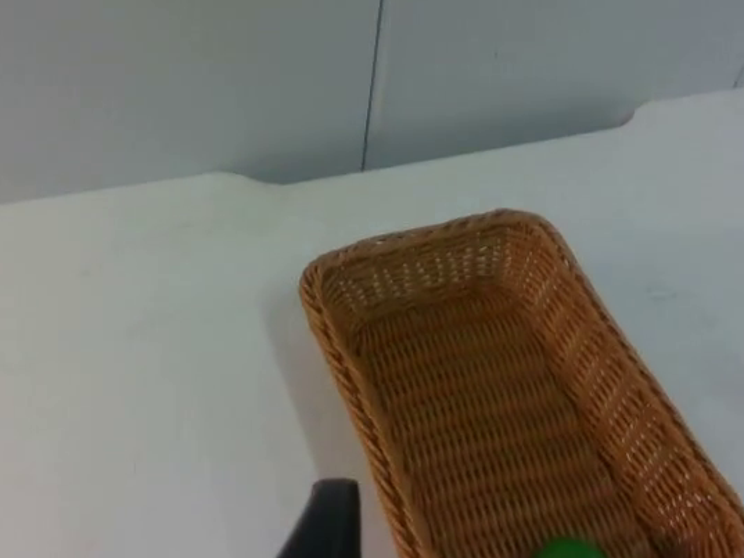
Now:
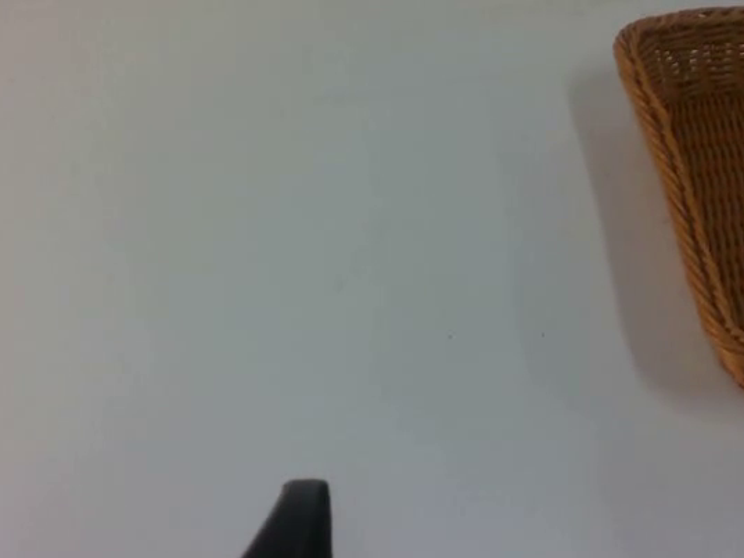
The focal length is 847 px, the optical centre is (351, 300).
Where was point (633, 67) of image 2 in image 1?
[321, 318]
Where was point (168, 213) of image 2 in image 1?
out of view
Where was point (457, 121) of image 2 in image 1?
[154, 376]
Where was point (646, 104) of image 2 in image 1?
[338, 359]
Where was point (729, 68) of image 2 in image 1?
[410, 285]
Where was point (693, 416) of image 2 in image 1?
out of view
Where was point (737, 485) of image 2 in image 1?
out of view
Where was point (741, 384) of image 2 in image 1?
out of view
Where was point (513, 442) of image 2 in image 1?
out of view
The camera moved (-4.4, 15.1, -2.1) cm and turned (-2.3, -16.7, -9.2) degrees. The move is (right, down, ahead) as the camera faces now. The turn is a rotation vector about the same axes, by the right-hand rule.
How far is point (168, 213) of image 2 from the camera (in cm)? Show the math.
In image 1: out of view, so can't triangulate
Depth ≈ 56.1 cm
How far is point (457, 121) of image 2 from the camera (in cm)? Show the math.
In image 1: (154, 376)
Lens distortion: small
Without the rotation = (154, 376) rotated by (2.3, 16.7, 9.2) degrees = (397, 328)
Shift in y = 328 − 121 = 207 px
Pixels from centre = 328 − 300 = 28 px
Depth = (focal length × move down − pixels from centre × move ahead) ÷ shift = (847 × 15.1 − 28 × (-2.1)) ÷ 207 = (12789.7 − (-58.8)) ÷ 207 = 12848.5 ÷ 207 = 62.1 cm
